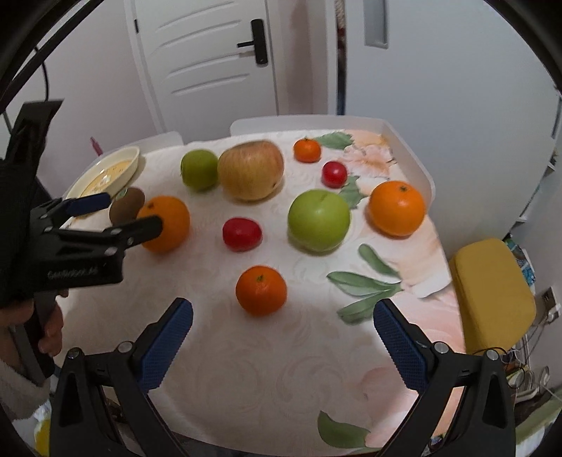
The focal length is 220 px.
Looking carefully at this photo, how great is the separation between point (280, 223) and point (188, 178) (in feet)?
0.414

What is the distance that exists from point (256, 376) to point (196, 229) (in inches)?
6.23

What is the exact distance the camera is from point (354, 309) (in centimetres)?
15.1

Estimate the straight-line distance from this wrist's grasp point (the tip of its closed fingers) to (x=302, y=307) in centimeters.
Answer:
3.4

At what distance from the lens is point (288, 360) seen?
13.2 cm

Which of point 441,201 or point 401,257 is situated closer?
point 401,257

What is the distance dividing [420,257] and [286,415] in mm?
173

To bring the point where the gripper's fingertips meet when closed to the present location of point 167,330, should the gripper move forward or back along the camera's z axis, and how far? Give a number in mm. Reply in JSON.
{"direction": "back", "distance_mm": 51}

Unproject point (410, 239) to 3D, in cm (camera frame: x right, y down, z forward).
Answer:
(12.6, 0.0, 18.5)

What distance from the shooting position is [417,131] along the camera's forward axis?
1.195 feet

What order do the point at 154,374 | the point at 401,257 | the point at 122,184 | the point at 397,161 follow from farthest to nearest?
the point at 122,184
the point at 397,161
the point at 401,257
the point at 154,374

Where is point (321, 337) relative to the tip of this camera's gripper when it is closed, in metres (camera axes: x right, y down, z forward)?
(0.028, 0.033, 0.011)

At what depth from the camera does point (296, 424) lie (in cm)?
10.1

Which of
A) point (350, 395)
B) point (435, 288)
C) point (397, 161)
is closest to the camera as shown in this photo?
point (350, 395)

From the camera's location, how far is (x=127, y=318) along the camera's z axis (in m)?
0.155

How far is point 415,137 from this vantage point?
0.377m

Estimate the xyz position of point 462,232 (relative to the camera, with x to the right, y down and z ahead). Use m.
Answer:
(0.682, -0.025, 0.604)

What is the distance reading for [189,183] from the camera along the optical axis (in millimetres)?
240

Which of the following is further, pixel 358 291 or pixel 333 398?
pixel 358 291

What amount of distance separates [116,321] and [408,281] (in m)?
0.271

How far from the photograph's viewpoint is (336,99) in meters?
0.345

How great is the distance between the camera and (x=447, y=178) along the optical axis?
1.458 feet

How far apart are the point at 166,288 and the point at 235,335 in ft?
0.264

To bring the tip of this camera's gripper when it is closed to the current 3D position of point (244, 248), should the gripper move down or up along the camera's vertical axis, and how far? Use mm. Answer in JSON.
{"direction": "up", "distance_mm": 29}

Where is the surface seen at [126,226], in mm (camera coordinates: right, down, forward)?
(-104, -9, 119)

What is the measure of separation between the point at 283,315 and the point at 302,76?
116.3 cm

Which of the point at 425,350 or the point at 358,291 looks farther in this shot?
the point at 358,291
